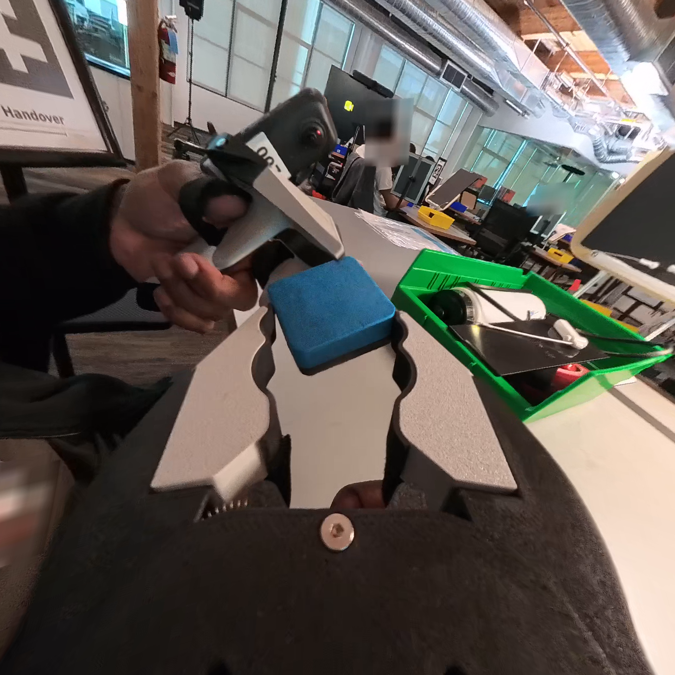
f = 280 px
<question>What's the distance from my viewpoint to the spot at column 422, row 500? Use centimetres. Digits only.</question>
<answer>5.9</answer>
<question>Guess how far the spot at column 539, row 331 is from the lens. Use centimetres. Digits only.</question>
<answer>34.3</answer>
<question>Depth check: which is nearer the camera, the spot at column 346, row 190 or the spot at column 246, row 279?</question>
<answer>spot at column 246, row 279</answer>
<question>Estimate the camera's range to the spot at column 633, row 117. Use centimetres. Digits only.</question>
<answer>461.5</answer>
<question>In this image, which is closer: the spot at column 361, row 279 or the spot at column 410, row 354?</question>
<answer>spot at column 410, row 354</answer>
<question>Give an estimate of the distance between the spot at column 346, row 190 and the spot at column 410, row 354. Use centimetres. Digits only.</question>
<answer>265.7</answer>
